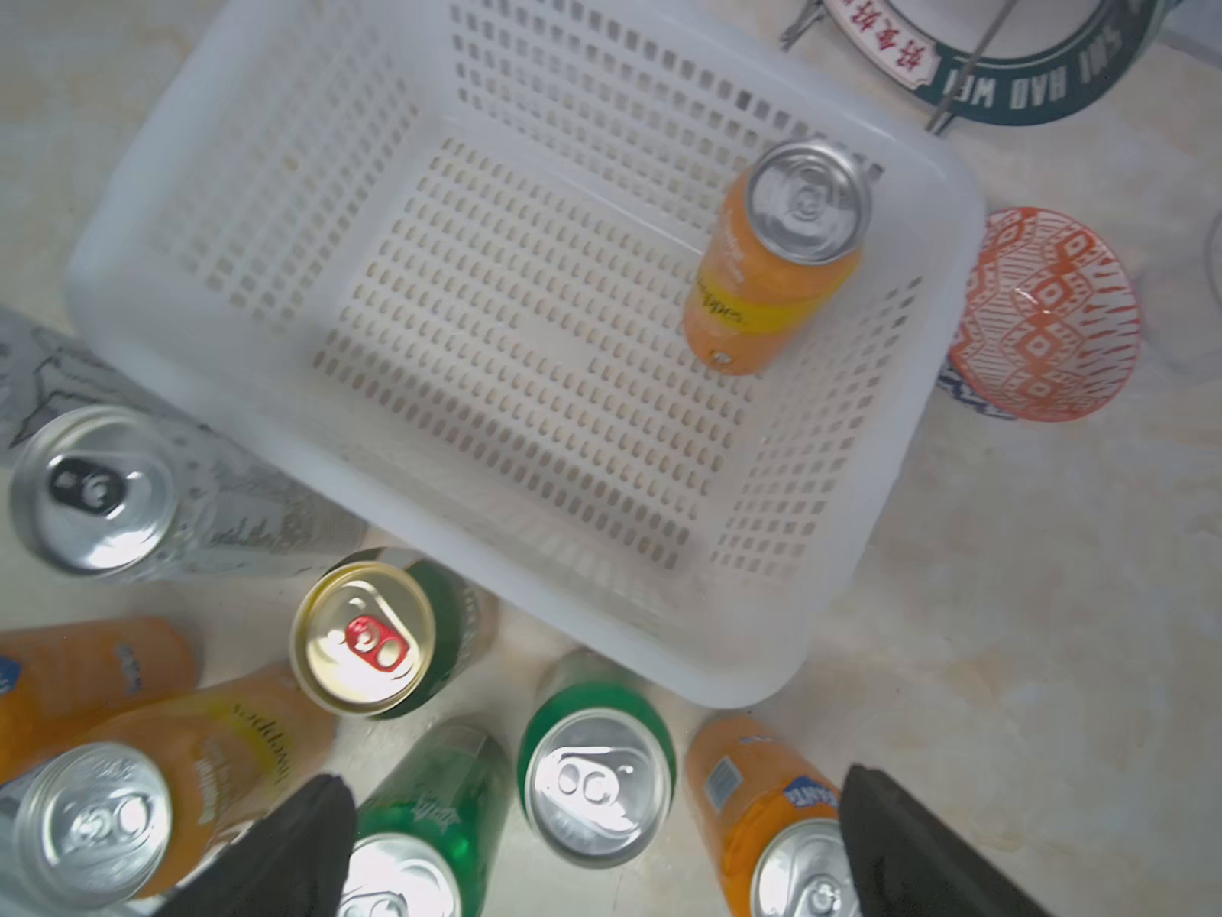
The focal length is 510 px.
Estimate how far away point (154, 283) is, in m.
0.228
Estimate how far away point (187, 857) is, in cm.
19.2
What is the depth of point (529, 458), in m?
0.315
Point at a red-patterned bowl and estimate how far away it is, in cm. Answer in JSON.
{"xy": [1044, 316], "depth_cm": 32.0}
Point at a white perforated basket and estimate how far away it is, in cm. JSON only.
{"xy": [511, 382], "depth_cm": 32.1}
